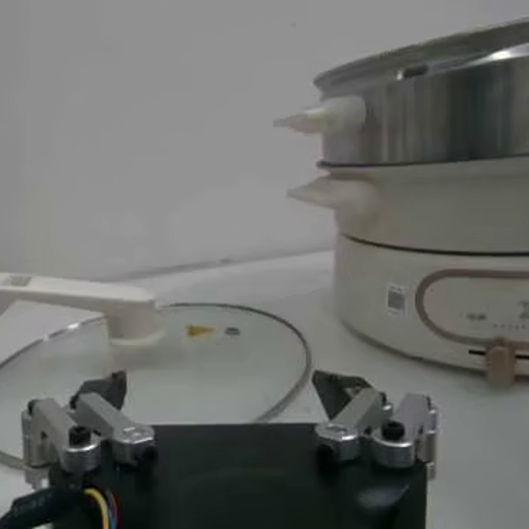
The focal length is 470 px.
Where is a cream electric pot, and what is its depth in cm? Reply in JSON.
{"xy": [495, 296], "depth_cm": 28.8}
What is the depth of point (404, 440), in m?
0.148
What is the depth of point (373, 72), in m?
0.314
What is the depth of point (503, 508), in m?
0.219
